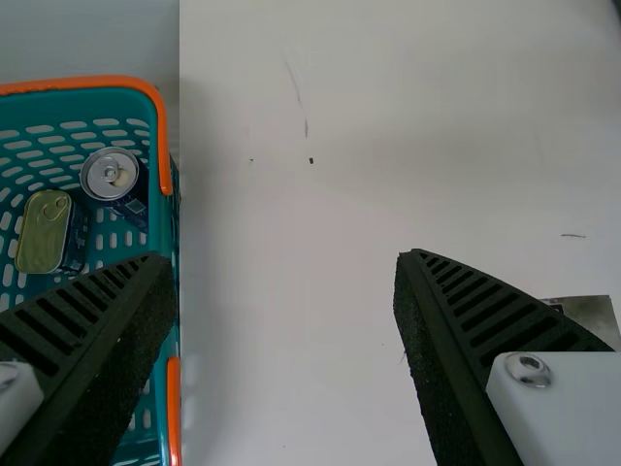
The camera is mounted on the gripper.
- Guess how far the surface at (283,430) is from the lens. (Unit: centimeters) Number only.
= 30.5
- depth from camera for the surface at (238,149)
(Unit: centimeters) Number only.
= 37.1
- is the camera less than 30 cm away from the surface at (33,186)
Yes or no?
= No
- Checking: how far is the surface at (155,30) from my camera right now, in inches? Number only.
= 18.3
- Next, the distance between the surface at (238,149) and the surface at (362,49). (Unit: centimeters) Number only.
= 17.4
